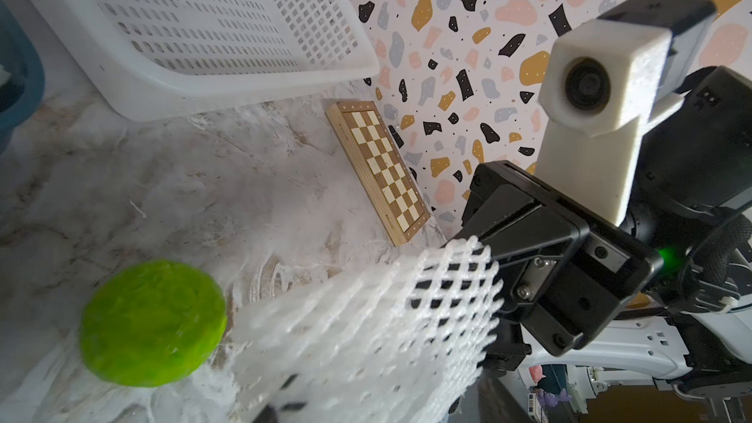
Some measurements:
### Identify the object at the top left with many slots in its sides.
A white plastic basket

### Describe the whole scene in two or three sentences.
A black robot gripper holds a piece of white foam netting above a marbled tabletop. A green round object, a white plastic basket and a small checkered board sit on the table. Behind them is a white surface patterned with colourful terrazzo-like shapes, and another robot arm is partly visible at the right.

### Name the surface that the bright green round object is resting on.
The marbled tabletop

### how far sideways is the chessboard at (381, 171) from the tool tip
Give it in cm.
2.3 cm to the left

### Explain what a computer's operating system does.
It manages the computer's hardware and lets other programs run on it.

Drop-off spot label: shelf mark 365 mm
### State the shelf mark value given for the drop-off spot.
365 mm

